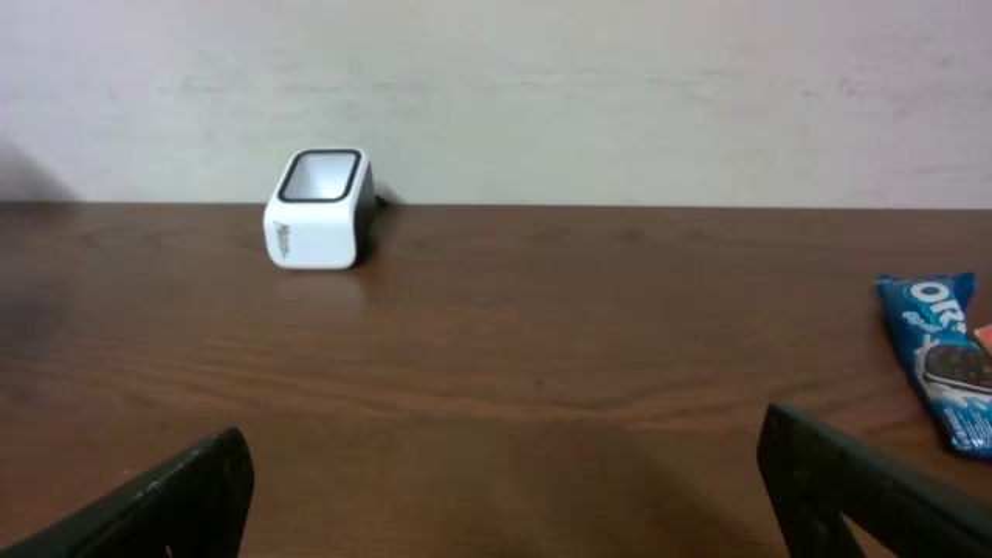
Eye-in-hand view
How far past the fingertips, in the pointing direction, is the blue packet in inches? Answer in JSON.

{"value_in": 7.6}

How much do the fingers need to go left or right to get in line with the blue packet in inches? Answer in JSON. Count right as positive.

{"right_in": 11.2}

